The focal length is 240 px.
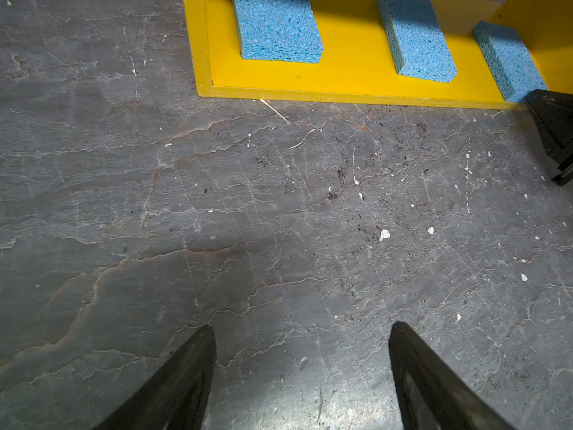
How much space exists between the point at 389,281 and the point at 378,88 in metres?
0.183

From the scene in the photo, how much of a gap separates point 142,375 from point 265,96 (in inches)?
8.29

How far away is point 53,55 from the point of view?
0.192 m

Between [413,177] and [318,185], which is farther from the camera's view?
[413,177]

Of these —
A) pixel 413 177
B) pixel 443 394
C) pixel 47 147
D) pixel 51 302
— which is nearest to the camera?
pixel 443 394

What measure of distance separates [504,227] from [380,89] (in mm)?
191

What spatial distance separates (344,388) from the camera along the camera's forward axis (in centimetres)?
16.5

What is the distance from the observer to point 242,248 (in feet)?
0.588

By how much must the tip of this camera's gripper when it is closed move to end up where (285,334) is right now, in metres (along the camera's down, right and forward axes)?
(0.029, -0.007, 0.071)

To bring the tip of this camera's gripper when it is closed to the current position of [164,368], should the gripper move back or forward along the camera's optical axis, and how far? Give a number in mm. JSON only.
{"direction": "back", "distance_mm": 21}

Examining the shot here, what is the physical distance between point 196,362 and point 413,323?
0.566ft

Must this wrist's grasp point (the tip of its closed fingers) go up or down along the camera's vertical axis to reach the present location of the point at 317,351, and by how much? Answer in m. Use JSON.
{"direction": "down", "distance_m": 0.042}

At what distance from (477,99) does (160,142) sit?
356 mm

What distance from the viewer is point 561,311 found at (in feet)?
0.731

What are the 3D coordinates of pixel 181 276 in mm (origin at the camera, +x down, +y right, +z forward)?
(38, -69, 166)

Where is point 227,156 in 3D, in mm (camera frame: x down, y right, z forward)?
(-45, -47, 197)

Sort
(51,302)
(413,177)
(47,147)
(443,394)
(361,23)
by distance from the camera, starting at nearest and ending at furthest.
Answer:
(443,394) < (51,302) < (47,147) < (413,177) < (361,23)

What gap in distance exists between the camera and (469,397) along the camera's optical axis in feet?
0.193

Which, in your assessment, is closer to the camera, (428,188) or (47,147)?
(47,147)

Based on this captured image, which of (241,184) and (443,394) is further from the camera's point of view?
(241,184)

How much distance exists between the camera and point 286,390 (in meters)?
0.159

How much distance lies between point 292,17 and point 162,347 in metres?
0.271

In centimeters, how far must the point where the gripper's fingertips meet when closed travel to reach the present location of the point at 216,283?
9.0

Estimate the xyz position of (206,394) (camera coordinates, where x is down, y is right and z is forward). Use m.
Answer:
(0.063, -0.029, 0.095)

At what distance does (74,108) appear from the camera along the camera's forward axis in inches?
7.22

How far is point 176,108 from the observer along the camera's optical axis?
20.0cm

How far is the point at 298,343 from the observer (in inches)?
6.62
